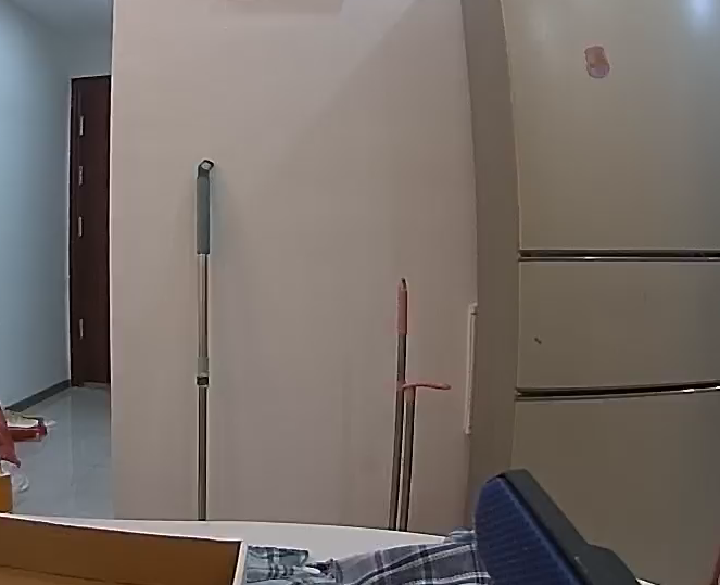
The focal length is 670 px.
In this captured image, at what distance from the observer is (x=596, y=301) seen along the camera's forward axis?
1194 millimetres

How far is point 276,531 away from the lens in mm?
540

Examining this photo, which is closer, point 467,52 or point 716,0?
point 716,0

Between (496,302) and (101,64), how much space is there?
3802 millimetres

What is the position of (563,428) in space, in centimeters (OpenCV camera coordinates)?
(39.2, 24.9, 120.5)

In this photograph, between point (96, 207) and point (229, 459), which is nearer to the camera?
point (229, 459)

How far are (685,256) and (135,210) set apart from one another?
131.7 cm

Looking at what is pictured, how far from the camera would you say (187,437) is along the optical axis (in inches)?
65.81

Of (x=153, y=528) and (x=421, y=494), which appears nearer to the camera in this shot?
(x=153, y=528)

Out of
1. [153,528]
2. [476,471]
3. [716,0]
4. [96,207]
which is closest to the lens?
[153,528]

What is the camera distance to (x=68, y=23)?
379.4 centimetres

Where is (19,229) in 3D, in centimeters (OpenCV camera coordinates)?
(-198.5, -37.4, 354.2)

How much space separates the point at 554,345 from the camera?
120.1 centimetres

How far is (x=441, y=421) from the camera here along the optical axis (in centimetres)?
168.9

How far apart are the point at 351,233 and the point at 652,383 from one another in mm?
822

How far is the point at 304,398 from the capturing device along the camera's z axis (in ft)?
5.50

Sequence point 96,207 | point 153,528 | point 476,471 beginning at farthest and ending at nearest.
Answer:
1. point 96,207
2. point 476,471
3. point 153,528

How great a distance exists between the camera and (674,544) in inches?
48.21

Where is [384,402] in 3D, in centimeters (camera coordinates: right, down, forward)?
(6.8, 27.5, 168.2)

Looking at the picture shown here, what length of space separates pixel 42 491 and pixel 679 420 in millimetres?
2296

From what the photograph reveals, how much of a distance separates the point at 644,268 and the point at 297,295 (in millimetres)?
855

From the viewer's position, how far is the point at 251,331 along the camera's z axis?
167.0cm

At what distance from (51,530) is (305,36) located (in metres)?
1.51
